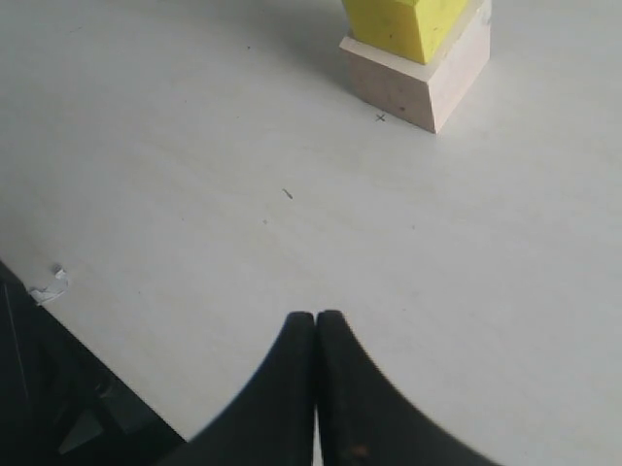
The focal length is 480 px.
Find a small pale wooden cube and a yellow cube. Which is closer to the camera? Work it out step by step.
Small pale wooden cube: at (422, 94), depth ≈ 35.7 cm
Yellow cube: at (406, 28), depth ≈ 31.2 cm
Depths: 31.2 < 35.7
Closer: yellow cube
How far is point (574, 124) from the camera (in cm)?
37.2
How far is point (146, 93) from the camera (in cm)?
52.6
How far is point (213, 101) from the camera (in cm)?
49.4
